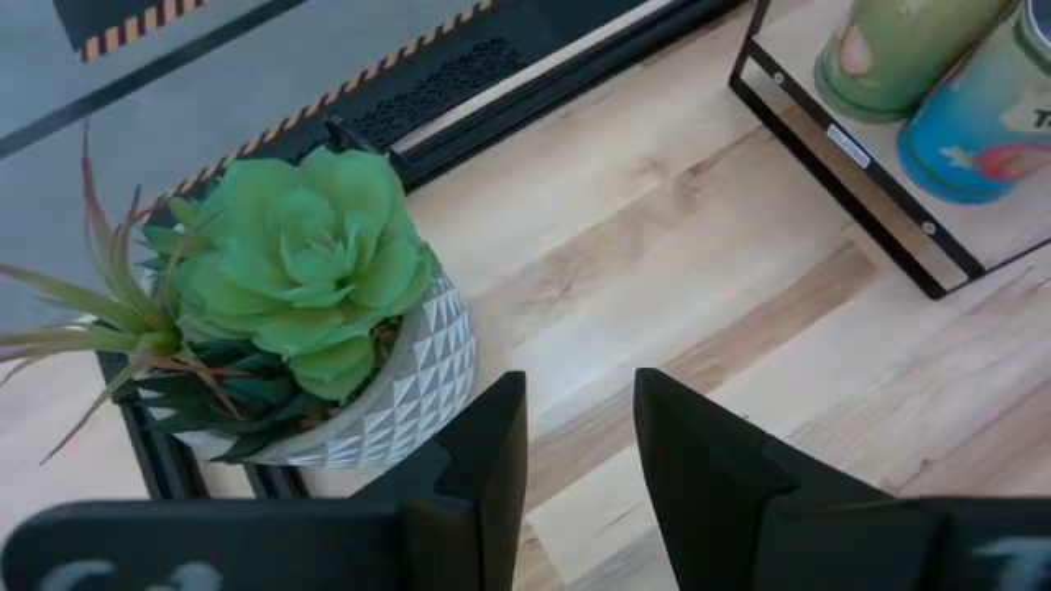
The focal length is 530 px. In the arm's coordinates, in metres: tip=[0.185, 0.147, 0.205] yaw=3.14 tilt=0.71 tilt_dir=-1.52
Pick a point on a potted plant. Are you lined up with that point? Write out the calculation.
Potted plant: pixel (304, 312)
Spot straight below the gripper: (568, 465)
Error right in the image: about -0.097 m
Error up in the image: about 0.045 m
Image right, in the arm's axes = (cos(yaw), sin(yaw)) = (cos(3.14), sin(3.14)) = (-1.000, 0.002)
Image up, in the arm's axes = (-sin(yaw), cos(yaw)) = (-0.002, -1.000)
Move = error right * image right + error up * image up = -0.097 * (-1.000, 0.002) + 0.045 * (-0.002, -1.000) = (0.097, -0.045) m
Target = tip + move = (0.185, 0.147) + (0.097, -0.045) = (0.282, 0.102) m
Distance to move = sqrt(0.097^2 + (-0.045)^2) = 0.107 m
Lined up (within 0.02 m)? 0.107 >= 0.02, so no
